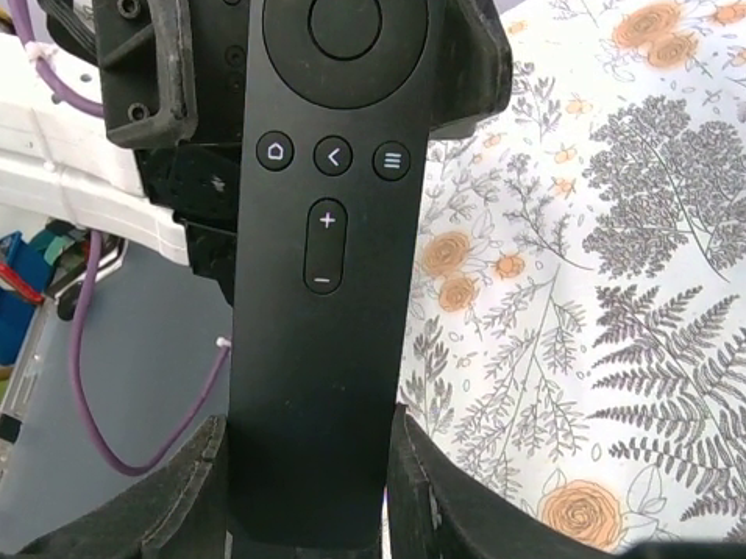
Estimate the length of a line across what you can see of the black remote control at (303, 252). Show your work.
Actual span ≈ 3.7 cm
Edge pixels: (238, 249), (413, 259)
Apparent span = √((413 - 238)² + (259 - 249)²) = 175 px
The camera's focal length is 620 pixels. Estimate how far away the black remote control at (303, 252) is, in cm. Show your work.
Depth = focal length · actual span / apparent span = 620 · 3.7 / 175 = 13.1 cm
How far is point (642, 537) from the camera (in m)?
0.28
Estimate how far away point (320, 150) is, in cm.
12.5
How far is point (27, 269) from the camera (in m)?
2.25
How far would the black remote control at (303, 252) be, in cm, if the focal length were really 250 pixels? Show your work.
Depth = focal length · actual span / apparent span = 250 · 3.7 / 175 = 5.3 cm
